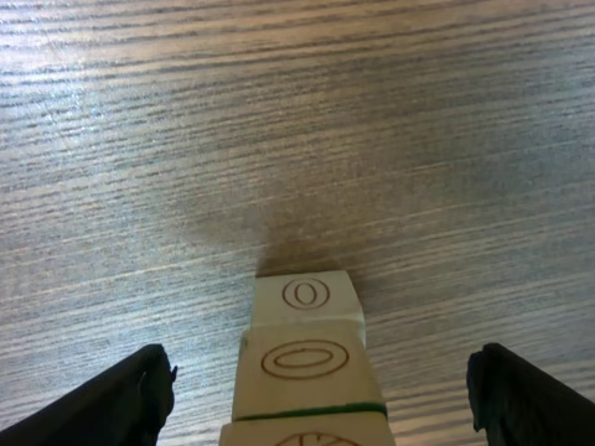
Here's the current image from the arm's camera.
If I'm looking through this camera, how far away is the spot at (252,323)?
10.9 cm
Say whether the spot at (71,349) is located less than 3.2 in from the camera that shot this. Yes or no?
no
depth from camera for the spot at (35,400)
14.2 cm
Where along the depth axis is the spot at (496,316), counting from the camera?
14.4 cm
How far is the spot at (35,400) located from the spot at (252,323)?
9.0 cm
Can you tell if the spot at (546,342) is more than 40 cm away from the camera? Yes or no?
no
